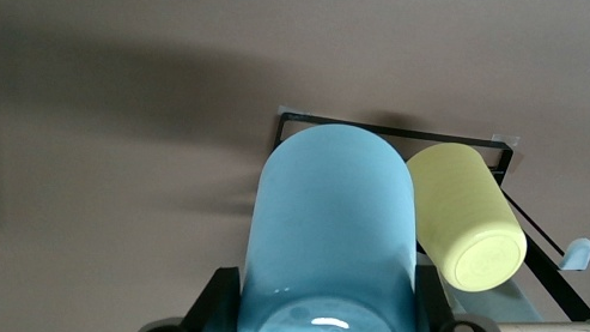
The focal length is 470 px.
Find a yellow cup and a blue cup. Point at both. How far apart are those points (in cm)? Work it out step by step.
Yellow cup: at (467, 221), depth: about 29.0 cm
Blue cup: at (329, 264), depth: about 13.6 cm
Difference across the image: about 8.1 cm
Depth difference = 29.0 - 13.6 = 15.4 cm
Distance = sqrt(difference across the image^2 + depth difference^2) = sqrt(8.1^2 + 15.4^2) = 17.4 cm
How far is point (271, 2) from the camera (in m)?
0.354
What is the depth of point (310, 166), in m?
0.182
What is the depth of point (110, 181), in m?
0.379
